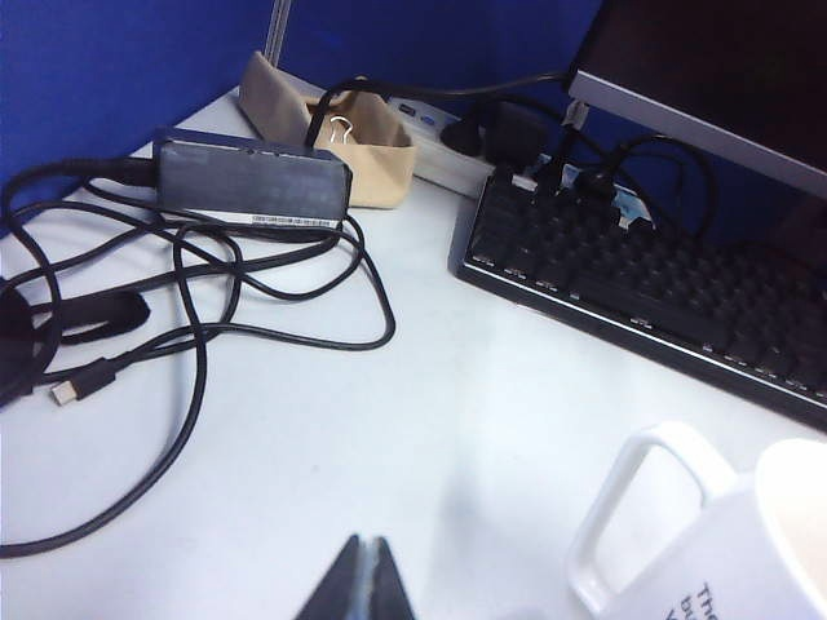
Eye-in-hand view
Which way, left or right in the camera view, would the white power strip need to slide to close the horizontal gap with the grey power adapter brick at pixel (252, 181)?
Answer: Left
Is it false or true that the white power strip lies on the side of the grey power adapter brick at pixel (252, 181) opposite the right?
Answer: False
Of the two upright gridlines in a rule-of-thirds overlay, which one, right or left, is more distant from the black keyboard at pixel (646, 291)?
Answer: Left
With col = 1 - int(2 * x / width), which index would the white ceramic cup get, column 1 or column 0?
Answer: Column 0
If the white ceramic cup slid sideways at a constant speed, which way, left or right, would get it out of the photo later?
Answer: Left
